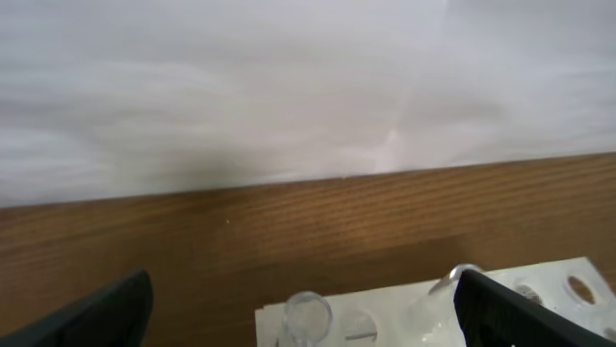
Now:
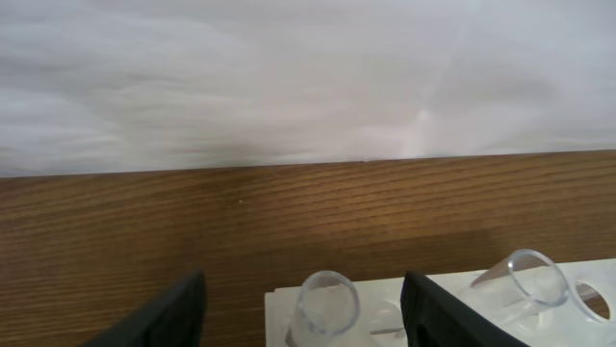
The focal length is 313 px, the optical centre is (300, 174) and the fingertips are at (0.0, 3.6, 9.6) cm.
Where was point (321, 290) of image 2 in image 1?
[303, 306]
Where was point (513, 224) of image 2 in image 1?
[477, 230]
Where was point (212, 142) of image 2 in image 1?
[199, 167]
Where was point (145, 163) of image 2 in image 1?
[135, 188]
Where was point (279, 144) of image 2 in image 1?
[262, 165]
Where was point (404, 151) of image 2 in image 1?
[378, 167]
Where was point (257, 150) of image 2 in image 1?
[241, 172]
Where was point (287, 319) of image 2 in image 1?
[275, 333]
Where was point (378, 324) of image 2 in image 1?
[354, 330]
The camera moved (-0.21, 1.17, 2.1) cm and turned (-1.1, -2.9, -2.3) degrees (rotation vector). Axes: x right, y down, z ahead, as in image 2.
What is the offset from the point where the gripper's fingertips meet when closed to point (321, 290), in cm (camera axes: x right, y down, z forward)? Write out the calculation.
Same point in image 1: (303, 306)
Lens distortion: small
Without the rotation = (303, 306) rotated by (1.1, 2.9, 2.3) degrees = (314, 299)
Parallax in y = 299 − 290 = 9 px, too small to triangulate
Depth by eye ≈ 11.2 cm
Right of the camera = (x − centre x) × depth ÷ focal length = (321 − 300) × 11.2 ÷ 313 = 0.8 cm
Down from the camera = (y − centre y) × depth ÷ focal length = (290 − 174) × 11.2 ÷ 313 = 4.2 cm
Offset = (right, down, depth) − fingertips = (0.8, 4.2, 11.2) − (0.0, 3.6, 9.6) = (0.8, 0.6, 1.6) cm
Between the fingers? maybe
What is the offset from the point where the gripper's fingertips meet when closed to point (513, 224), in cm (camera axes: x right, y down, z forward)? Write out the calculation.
Same point in image 1: (477, 230)
Lens distortion: small
Without the rotation = (477, 230) rotated by (1.1, 2.9, 2.3) degrees = (495, 233)
Parallax in x = 495 − 513 = -18 px
Pixels from centre = 495 − 300 = 195 px
Depth = (focal length × move right − pixels from centre × move ahead) ÷ parallax = (313 × (-0.21) − 195 × 2.1) ÷ (-18) = (-65.73 − 409.5) ÷ (-18) = -475.23 ÷ (-18) = 26.4 cm
Right of the camera = (x − centre x) × depth ÷ focal length = (513 − 300) × 26.4 ÷ 313 = 18.0 cm
Down from the camera = (y − centre y) × depth ÷ focal length = (224 − 174) × 26.4 ÷ 313 = 4.2 cm
Offset = (right, down, depth) − fingertips = (18.0, 4.2, 26.4) − (0.0, 3.6, 9.6) = (18.0, 0.6, 16.8) cm
Between the fingers? no
